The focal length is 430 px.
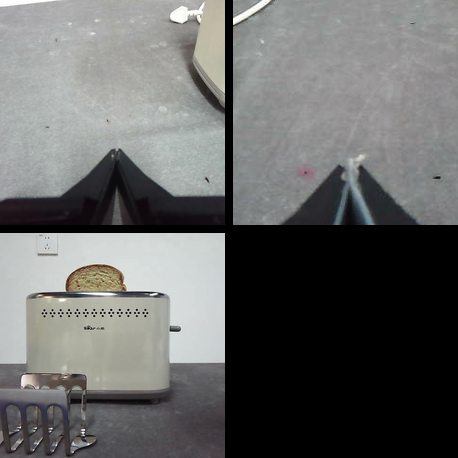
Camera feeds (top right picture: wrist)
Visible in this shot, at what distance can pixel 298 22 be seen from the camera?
0.484 m

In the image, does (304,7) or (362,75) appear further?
(304,7)

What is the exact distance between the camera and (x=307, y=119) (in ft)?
1.123

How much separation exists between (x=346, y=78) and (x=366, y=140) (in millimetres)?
87

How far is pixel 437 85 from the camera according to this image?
0.381m

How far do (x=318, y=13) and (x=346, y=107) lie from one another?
18.9cm

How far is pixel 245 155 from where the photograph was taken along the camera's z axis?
309 millimetres

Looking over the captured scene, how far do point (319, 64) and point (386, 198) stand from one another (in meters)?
0.316

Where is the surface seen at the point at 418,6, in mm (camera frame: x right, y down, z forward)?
(90, -131, 520)

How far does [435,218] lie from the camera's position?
0.264 meters

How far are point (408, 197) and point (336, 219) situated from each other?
188 millimetres

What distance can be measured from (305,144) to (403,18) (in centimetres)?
23.9

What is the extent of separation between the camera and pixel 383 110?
0.351 metres

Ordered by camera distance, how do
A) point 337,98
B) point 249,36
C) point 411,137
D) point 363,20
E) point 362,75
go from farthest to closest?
1. point 363,20
2. point 249,36
3. point 362,75
4. point 337,98
5. point 411,137

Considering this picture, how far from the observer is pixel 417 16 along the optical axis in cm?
49.4

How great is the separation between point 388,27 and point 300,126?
0.634ft

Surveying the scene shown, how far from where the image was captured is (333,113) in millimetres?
349

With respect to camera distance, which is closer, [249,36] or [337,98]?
[337,98]

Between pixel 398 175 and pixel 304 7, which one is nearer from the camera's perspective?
pixel 398 175

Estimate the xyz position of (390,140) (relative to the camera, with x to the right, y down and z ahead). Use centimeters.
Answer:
(3.4, 2.1, 32.2)

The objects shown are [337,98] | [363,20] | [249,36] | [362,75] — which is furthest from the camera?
[363,20]

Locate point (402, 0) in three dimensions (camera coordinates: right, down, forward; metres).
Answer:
(0.072, -0.141, 0.534)

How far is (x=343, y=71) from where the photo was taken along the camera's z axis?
0.400 meters
